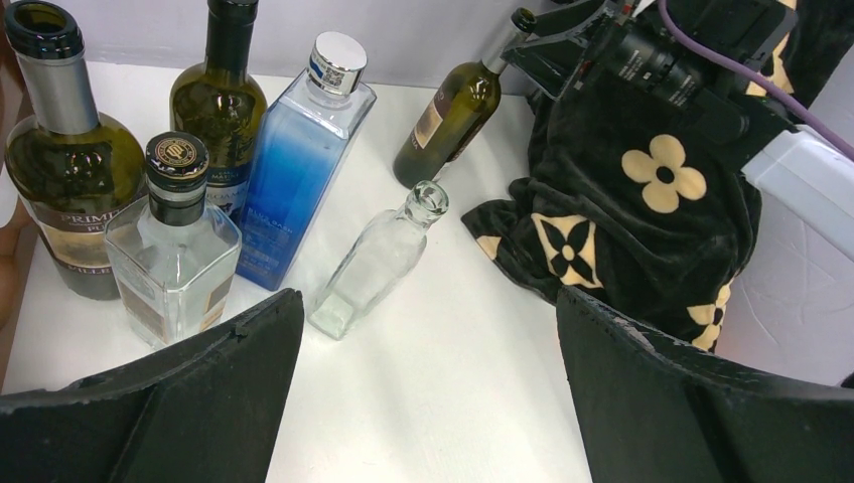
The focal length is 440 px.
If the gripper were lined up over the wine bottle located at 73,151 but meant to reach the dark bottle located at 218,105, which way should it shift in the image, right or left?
right
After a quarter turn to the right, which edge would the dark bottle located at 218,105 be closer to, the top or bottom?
top
